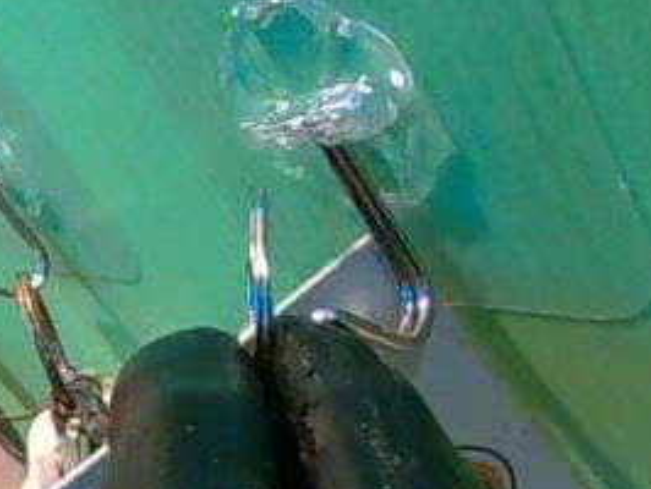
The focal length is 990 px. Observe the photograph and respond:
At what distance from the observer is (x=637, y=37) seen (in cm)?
7.9

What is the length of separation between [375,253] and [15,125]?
0.08 meters

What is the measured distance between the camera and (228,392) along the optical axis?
7.9 cm

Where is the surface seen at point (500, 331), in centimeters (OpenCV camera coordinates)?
(1.9, 1.0, 11.5)

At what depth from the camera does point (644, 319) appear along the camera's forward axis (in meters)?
0.10

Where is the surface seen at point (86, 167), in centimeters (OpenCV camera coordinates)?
(-3.9, -1.3, 15.9)

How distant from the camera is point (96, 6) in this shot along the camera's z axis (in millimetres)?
121

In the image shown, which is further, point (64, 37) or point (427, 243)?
point (64, 37)

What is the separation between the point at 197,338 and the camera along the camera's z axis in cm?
9.4

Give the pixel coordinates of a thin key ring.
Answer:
[258,267]

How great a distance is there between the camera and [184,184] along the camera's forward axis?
140 mm

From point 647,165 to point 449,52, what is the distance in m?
0.02

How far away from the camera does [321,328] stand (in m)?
0.10

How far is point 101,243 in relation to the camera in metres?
0.17

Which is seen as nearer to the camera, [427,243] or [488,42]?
[488,42]

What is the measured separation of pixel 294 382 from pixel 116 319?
116 mm

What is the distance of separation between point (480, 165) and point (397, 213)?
15mm

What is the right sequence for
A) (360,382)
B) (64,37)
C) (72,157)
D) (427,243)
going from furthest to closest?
(72,157)
(64,37)
(427,243)
(360,382)
